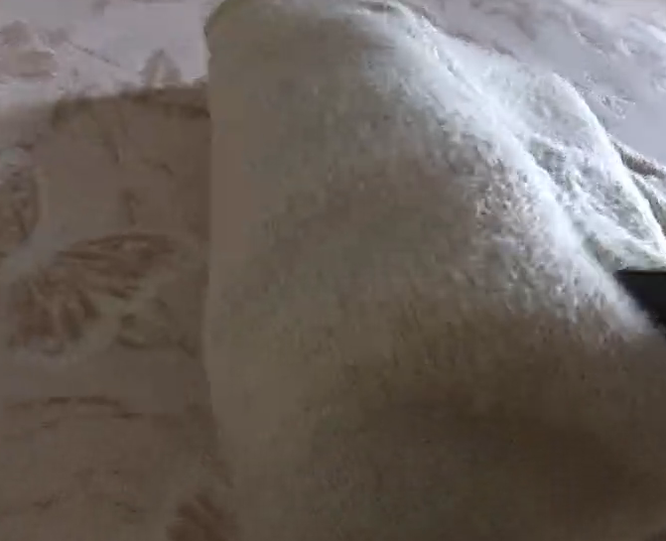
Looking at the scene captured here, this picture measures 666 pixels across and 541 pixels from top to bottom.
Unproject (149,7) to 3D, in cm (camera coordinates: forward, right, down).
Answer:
(37.2, -11.7, -18.3)

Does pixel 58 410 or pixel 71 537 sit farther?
pixel 58 410

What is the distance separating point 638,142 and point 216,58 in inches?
11.13

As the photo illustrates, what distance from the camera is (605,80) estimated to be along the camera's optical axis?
17.13 inches

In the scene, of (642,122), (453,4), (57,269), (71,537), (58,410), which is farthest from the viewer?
(453,4)

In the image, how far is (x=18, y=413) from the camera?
0.535ft

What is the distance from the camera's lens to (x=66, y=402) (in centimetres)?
16.9

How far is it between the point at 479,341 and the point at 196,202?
15.4cm

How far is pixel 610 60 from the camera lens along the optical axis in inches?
18.87

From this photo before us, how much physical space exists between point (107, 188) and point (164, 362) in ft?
0.302

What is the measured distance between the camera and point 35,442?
0.158 metres

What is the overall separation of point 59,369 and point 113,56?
8.46 inches

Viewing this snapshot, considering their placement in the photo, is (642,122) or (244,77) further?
(642,122)

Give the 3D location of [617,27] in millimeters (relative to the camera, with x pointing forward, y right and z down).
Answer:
(575, 305, -279)

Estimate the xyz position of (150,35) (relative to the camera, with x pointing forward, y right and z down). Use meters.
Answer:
(0.342, -0.106, -0.148)

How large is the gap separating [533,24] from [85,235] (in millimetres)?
435

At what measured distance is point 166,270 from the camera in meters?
0.214

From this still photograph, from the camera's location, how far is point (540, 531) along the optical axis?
0.395 ft

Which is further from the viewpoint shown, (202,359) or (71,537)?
(202,359)

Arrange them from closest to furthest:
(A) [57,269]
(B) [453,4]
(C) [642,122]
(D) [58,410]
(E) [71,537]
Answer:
(E) [71,537], (D) [58,410], (A) [57,269], (C) [642,122], (B) [453,4]

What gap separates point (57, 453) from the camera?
6.19 inches

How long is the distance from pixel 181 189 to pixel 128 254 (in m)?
0.043

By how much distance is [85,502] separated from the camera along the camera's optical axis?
0.149 meters
